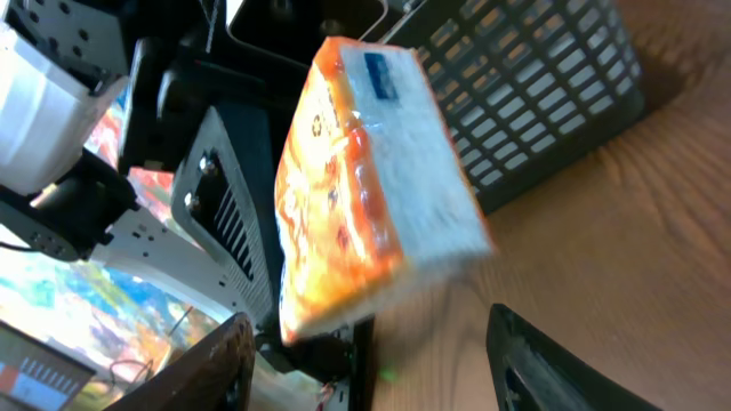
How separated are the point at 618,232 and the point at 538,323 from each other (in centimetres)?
11.7

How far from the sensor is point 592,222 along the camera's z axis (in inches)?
15.10

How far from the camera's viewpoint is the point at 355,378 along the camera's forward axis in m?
0.493

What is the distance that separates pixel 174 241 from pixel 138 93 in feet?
1.062

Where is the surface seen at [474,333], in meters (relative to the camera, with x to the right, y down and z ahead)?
(0.126, 0.145, 0.413)

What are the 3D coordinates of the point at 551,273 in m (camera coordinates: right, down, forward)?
(0.197, 0.072, 0.384)

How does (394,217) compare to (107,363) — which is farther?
(107,363)

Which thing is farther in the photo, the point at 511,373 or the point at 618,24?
the point at 618,24

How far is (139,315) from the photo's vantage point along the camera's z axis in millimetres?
1516

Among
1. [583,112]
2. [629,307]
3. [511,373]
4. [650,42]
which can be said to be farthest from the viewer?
[650,42]

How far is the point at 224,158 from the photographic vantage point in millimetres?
132

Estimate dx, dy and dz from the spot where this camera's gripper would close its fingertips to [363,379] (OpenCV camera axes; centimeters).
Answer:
(0.2, 20.5, 40.9)

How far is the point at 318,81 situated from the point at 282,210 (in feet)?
0.115

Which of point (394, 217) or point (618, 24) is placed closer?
point (394, 217)

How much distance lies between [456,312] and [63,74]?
1.417 feet

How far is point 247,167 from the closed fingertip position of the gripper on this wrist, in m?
0.071

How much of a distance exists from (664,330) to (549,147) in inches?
8.82

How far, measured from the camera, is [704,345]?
256 mm

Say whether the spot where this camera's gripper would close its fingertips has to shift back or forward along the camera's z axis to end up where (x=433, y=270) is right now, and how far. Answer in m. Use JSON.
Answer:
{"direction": "back", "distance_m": 0.037}

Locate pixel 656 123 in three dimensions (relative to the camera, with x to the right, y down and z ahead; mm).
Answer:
(316, -86, 395)

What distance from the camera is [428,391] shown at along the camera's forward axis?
412mm

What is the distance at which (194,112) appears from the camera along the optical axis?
0.450ft

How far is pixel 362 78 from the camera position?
72mm

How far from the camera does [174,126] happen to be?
0.140 meters

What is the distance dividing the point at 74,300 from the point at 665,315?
1.885 metres

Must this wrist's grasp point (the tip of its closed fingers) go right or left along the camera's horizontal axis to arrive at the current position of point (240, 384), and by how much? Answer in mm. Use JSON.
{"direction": "left", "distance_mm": 29}

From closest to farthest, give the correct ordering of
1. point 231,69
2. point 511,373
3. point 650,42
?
point 511,373, point 231,69, point 650,42
